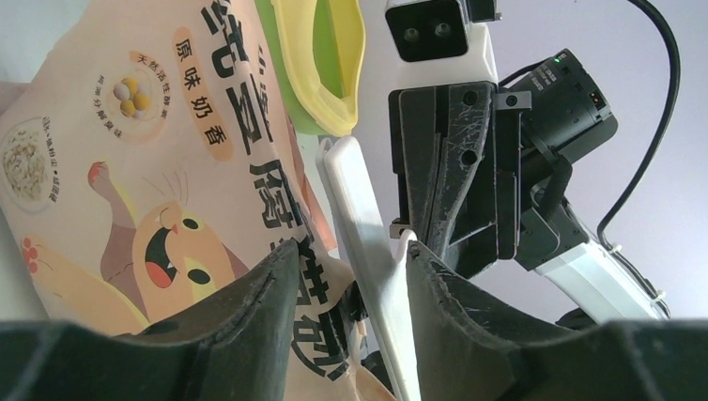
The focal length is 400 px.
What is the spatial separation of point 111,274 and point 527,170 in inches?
11.01

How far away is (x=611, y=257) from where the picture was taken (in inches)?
14.85

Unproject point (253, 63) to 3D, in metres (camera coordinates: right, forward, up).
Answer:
(-0.035, 0.142, 0.048)

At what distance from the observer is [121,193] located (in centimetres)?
17.4

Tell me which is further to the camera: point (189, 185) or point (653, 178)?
point (653, 178)

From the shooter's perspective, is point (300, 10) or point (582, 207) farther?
point (582, 207)

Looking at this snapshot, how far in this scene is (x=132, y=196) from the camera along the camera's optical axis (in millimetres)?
173

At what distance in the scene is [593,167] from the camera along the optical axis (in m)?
0.765

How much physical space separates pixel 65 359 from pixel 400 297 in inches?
5.19

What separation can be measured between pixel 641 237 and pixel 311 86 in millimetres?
697

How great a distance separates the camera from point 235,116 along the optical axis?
0.147 m

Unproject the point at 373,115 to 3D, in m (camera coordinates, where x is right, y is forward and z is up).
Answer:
(0.042, 0.874, 0.185)

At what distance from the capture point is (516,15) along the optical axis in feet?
2.588

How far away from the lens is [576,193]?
0.777m

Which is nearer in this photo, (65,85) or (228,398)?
(228,398)

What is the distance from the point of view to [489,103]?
0.681 feet

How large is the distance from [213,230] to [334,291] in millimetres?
57

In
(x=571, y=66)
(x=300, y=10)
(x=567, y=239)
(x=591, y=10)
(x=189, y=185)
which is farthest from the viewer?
(x=591, y=10)

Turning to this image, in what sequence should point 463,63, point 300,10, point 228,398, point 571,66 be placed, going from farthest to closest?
point 300,10, point 571,66, point 463,63, point 228,398

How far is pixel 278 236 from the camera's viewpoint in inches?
5.92

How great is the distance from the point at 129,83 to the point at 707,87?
942 mm

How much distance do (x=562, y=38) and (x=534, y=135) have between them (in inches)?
24.68

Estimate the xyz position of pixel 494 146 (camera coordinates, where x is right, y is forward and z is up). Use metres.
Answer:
(0.077, 0.220, 0.029)
